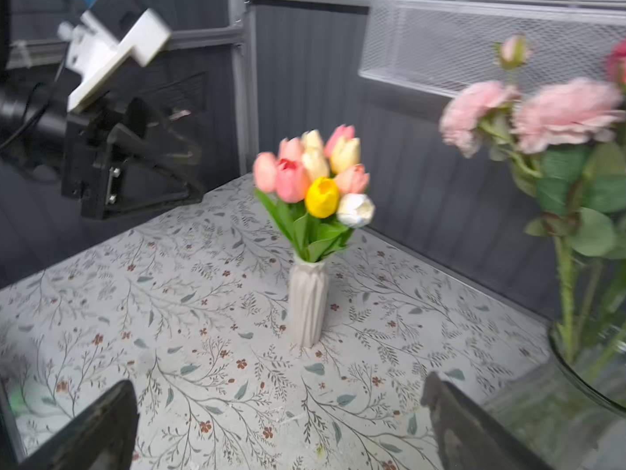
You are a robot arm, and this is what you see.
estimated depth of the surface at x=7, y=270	22.4 inches
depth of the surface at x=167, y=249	26.1 inches
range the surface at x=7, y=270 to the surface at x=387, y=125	33.6 inches
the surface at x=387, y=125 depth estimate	25.5 inches
